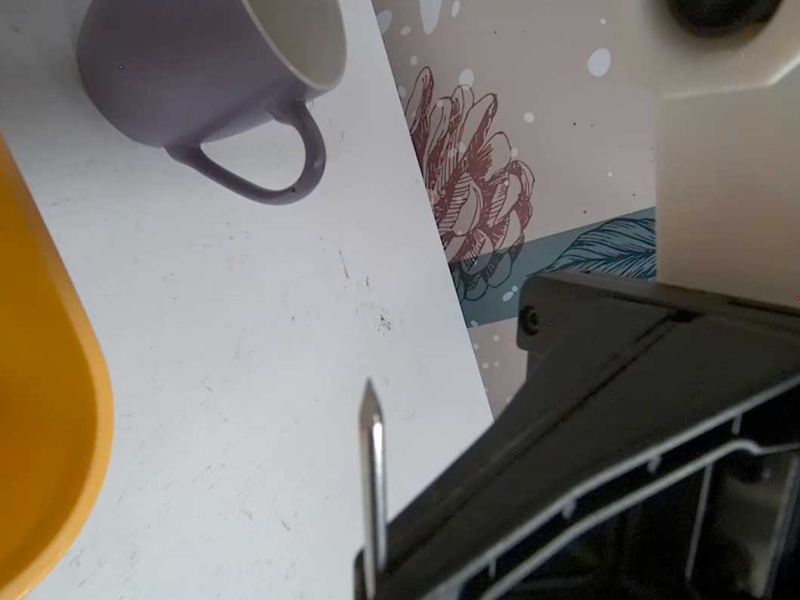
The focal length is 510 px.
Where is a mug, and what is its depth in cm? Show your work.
Location: (210, 45)
Edges: (83, 19), (343, 71)
Apparent span = sqrt((343 - 83)^2 + (71 - 19)^2) = 265 px
Real span: about 11.0 cm
Distance from the camera = focal length * real span / apparent span = 510 * 11.0 / 265 = 21.2 cm
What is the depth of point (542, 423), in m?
0.08
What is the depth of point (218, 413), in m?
0.27
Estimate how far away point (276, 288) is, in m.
0.33
